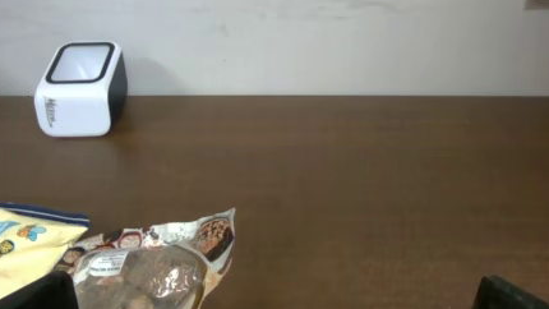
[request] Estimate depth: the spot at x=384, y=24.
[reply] It's about 57.9 centimeters away.
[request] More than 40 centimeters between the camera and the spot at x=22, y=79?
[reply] yes
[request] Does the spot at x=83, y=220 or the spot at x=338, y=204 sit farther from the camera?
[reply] The spot at x=338, y=204, it's more distant.
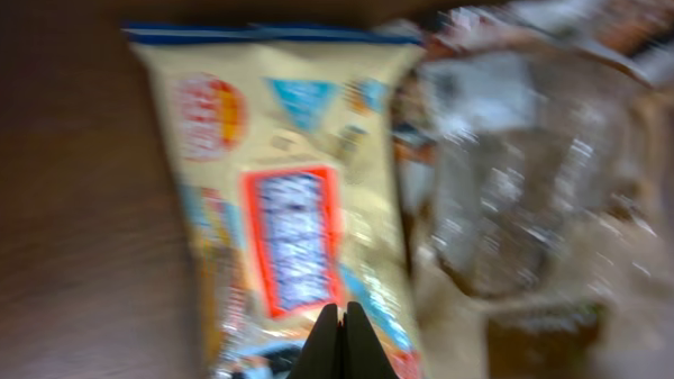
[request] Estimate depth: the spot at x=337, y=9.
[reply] It's about 20.1 centimeters away.
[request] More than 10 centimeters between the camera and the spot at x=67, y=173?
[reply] yes
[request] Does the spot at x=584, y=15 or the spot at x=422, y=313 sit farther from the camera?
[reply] The spot at x=422, y=313, it's more distant.
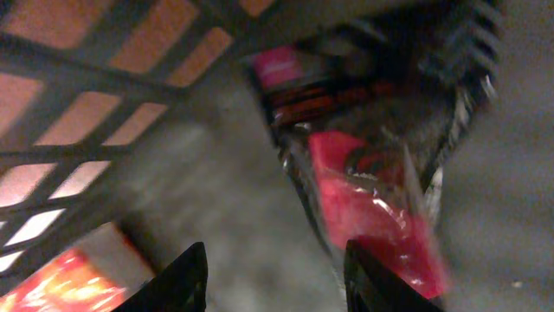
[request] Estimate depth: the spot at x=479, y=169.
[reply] It's about 10.5 centimeters away.
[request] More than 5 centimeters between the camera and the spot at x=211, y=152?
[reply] yes
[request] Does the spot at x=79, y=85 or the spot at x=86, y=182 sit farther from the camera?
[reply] The spot at x=86, y=182, it's more distant.
